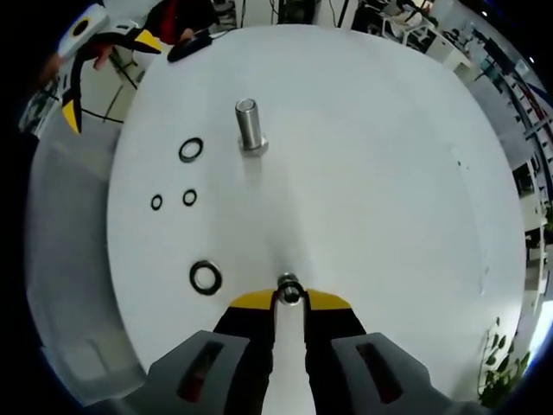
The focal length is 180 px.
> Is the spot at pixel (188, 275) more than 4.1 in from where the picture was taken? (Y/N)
Y
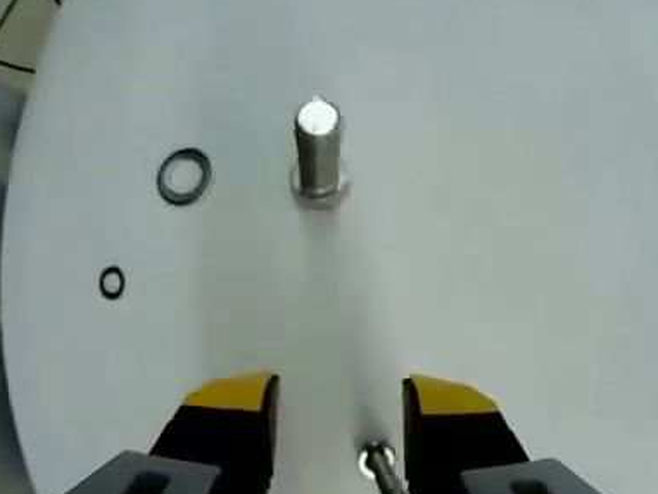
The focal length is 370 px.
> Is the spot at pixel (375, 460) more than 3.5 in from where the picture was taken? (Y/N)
Y
